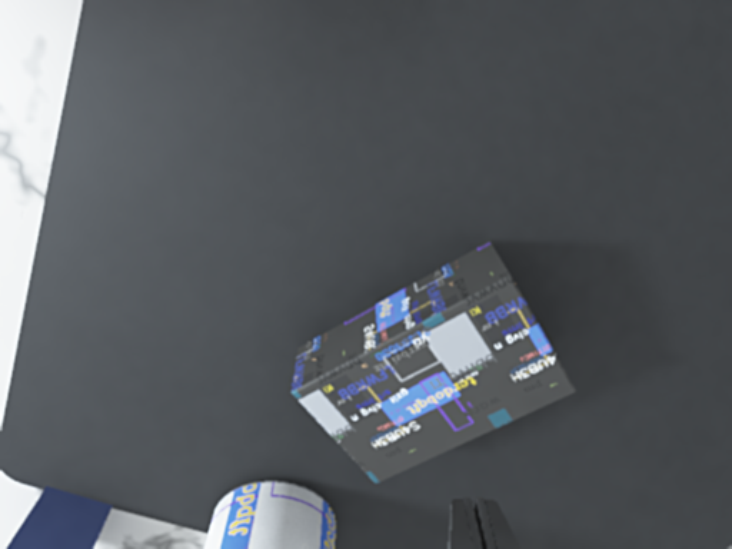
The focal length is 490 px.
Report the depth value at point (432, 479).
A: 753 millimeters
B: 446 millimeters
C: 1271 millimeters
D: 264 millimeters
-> D: 264 millimeters
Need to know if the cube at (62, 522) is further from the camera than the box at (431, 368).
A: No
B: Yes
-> B: Yes
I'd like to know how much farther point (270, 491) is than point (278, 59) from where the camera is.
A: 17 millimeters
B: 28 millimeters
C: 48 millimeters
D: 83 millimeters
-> D: 83 millimeters
